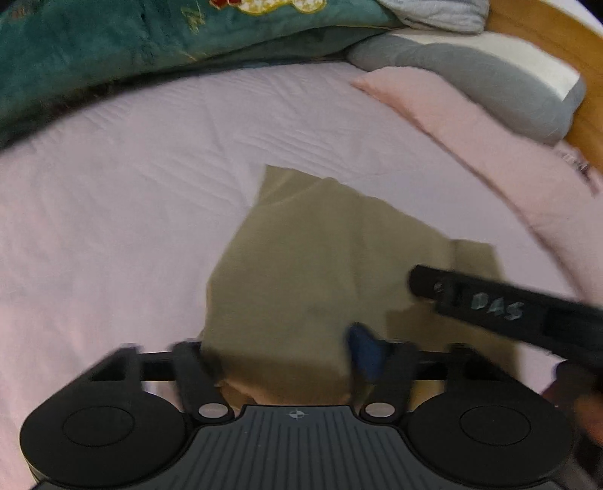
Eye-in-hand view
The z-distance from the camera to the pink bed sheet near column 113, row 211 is 22.0 cm.
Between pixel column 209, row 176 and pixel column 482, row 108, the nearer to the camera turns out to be pixel column 209, row 176.
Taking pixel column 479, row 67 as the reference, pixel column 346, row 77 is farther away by 18.7 cm.
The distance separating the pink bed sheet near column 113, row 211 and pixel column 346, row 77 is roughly 55.2 cm.
